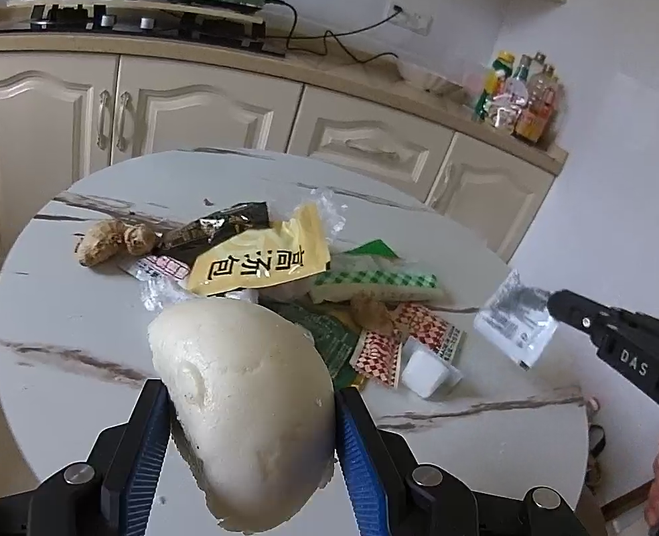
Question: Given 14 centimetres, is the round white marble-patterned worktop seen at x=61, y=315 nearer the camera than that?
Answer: no

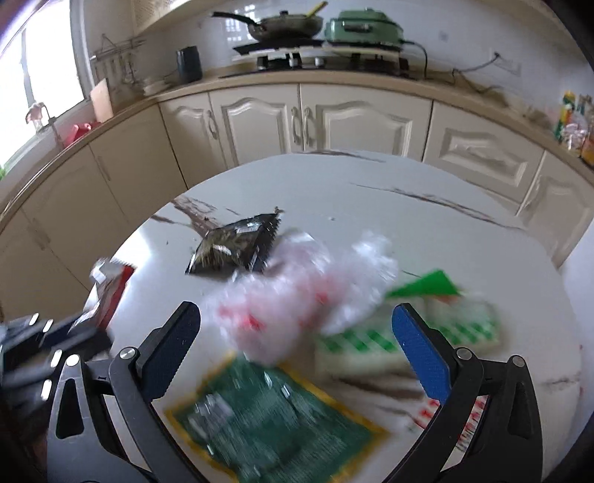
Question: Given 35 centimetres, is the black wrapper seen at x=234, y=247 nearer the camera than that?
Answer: yes

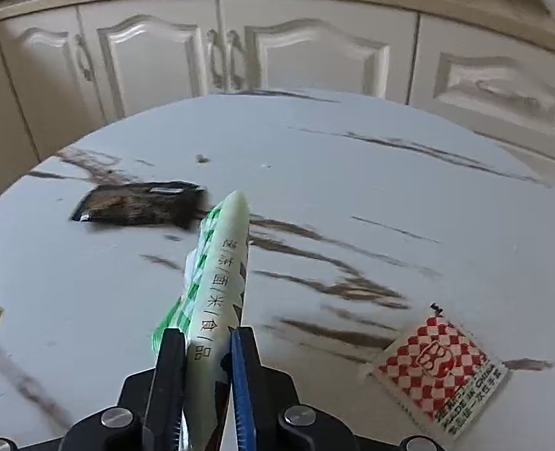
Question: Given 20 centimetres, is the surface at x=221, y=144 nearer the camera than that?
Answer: no

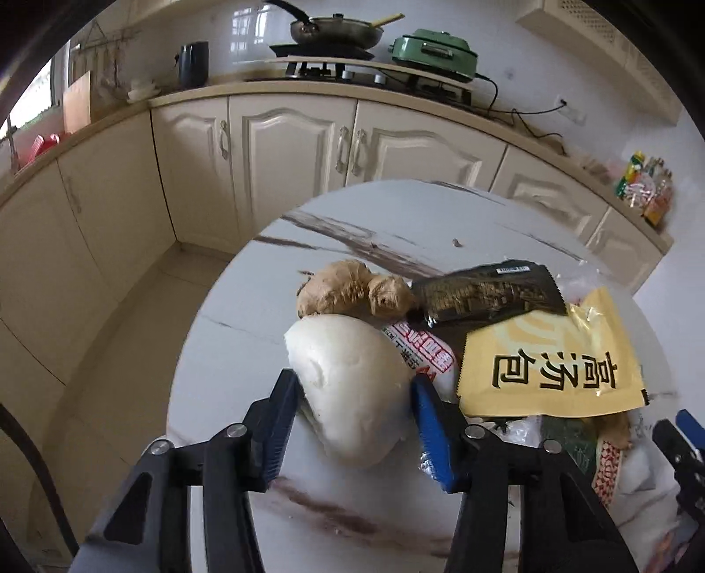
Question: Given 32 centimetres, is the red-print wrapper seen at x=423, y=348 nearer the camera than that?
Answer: yes

